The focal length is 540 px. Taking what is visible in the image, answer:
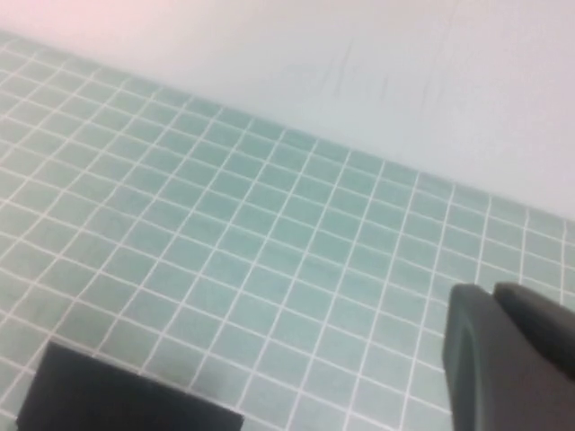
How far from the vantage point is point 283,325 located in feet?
1.818

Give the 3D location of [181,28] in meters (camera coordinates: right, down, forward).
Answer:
(-0.125, -0.247, 0.693)

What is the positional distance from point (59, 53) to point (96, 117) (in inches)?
6.27

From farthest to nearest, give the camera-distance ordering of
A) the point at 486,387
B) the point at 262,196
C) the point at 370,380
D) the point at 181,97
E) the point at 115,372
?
1. the point at 181,97
2. the point at 262,196
3. the point at 370,380
4. the point at 115,372
5. the point at 486,387

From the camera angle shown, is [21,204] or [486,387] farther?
[21,204]

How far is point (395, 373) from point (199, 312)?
0.670 ft

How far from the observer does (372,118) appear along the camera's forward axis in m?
0.693

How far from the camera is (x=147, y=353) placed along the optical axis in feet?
1.695

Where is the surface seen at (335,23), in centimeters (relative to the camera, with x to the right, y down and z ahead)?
(6.3, -22.4, 61.6)

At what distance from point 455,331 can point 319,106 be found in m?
0.620

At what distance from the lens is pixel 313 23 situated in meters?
0.626

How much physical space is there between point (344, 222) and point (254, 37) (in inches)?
9.93

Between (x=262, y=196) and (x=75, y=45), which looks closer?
(x=262, y=196)

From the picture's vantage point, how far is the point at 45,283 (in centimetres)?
55.2

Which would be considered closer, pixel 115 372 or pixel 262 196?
pixel 115 372

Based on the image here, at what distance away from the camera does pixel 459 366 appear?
107 millimetres

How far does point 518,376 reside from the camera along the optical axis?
0.257ft

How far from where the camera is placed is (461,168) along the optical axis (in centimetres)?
70.3

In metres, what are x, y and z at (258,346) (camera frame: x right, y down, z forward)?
(-0.021, 0.123, 0.535)

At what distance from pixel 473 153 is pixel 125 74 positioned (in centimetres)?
49.7

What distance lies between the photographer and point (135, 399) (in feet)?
1.413

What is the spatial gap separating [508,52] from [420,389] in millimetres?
359

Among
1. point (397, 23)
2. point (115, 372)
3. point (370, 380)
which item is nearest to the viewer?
point (115, 372)
